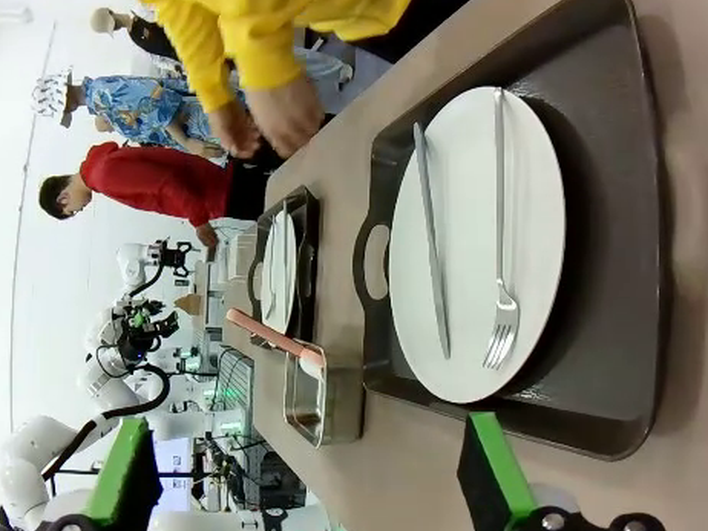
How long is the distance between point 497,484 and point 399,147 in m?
0.517

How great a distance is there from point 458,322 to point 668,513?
0.243 metres

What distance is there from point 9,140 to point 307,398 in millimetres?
4487

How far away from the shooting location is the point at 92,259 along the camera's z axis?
4.300 m

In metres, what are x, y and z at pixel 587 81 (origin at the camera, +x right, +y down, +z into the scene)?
(0.162, -0.127, 0.346)

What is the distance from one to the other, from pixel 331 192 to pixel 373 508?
46.8 centimetres

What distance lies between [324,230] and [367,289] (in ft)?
0.811

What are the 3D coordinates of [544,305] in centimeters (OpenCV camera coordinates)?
(12.7, 2.6, 35.3)

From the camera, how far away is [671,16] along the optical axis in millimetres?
278

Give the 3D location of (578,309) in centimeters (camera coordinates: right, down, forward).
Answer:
(14.9, 2.9, 34.5)

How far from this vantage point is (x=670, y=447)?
26.5 cm

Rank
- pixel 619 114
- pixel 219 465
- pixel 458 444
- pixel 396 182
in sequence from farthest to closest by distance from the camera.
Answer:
pixel 219 465
pixel 396 182
pixel 458 444
pixel 619 114

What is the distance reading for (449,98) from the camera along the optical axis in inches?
19.09

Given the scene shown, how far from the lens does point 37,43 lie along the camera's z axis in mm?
4072

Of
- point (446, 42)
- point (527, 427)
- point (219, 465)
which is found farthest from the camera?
point (219, 465)

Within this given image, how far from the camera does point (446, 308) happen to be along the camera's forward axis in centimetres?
48.3

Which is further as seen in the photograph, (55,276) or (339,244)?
(55,276)

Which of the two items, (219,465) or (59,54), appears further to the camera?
(59,54)

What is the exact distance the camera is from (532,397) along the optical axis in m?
0.378

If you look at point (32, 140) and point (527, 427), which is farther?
point (32, 140)

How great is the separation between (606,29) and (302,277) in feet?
2.222

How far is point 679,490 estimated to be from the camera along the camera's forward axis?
0.252 m

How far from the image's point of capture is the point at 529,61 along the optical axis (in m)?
0.398
